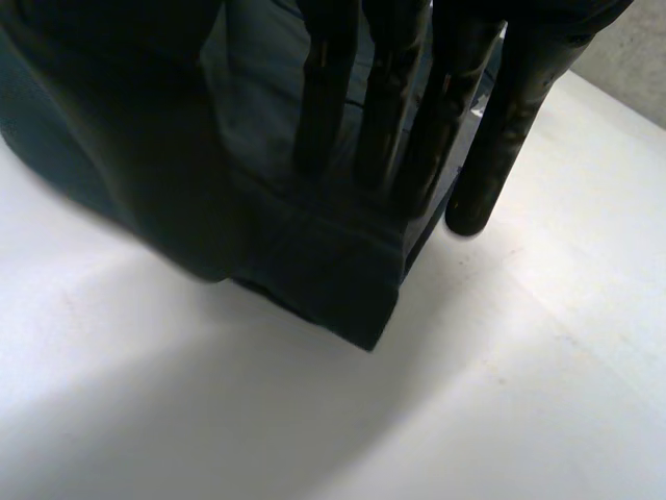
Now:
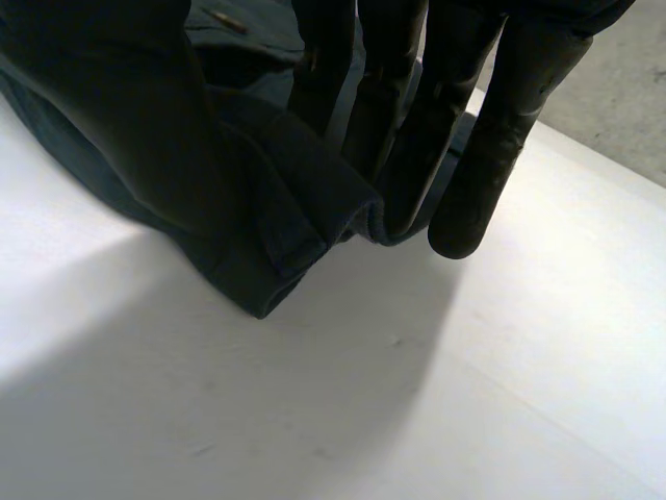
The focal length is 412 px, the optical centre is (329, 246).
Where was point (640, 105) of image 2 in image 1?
out of view
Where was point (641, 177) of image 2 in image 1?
out of view
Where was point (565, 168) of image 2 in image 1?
out of view
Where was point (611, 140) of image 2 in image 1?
out of view
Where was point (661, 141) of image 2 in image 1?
out of view
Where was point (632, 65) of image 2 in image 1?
out of view
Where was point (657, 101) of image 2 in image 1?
out of view
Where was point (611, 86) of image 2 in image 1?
out of view
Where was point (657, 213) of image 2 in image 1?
out of view
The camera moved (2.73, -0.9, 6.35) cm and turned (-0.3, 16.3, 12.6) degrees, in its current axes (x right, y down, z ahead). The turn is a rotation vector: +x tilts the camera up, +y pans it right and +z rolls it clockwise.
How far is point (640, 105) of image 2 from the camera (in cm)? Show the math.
Same point in image 1: out of view, so can't triangulate
Depth ≈ 51.1 cm
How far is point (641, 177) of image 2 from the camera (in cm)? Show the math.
Same point in image 1: out of view, so can't triangulate
Depth ≈ 53.3 cm
